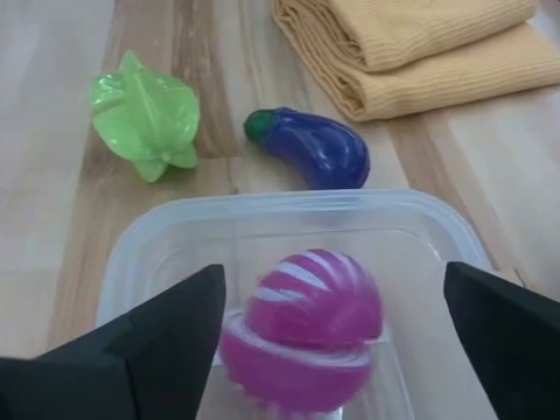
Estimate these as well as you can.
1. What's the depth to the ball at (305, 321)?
Approx. 11.9 centimeters
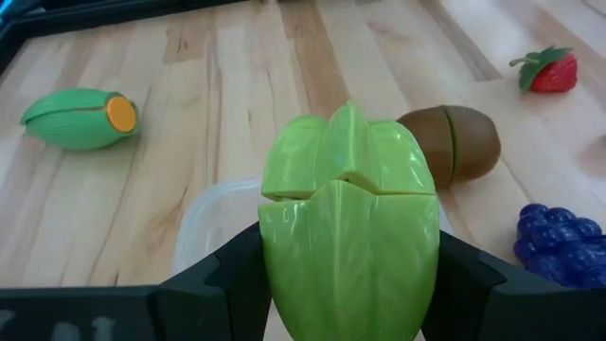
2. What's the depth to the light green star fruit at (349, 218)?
Approx. 7.3 centimeters
